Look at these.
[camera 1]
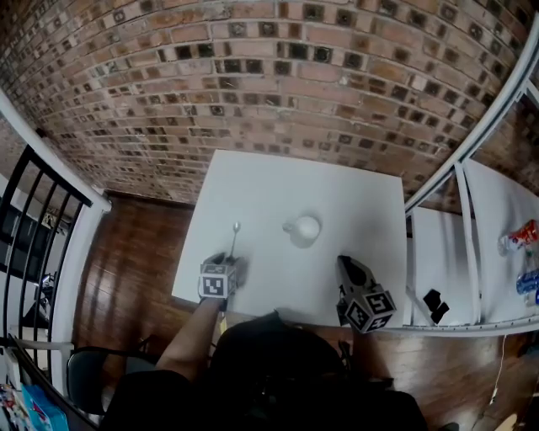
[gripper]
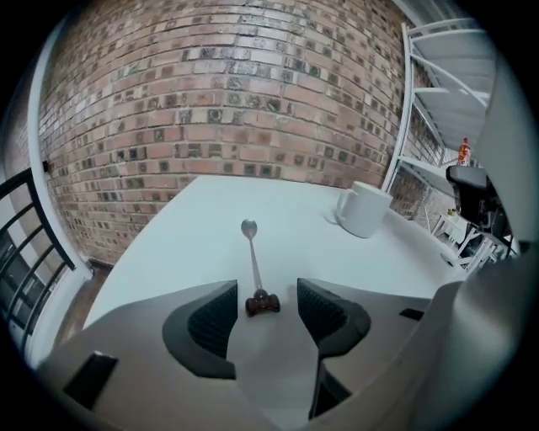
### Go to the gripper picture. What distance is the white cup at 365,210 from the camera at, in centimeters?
Depth: 20 centimetres.

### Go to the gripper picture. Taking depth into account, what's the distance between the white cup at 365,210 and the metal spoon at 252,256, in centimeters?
Estimated: 21 centimetres.

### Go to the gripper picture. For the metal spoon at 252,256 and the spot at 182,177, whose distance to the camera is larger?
The spot at 182,177 sits farther back.

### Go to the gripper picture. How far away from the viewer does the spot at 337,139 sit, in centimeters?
Roughly 46 centimetres from the viewpoint.

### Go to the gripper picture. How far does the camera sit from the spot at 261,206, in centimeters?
The spot at 261,206 sits about 28 centimetres away.

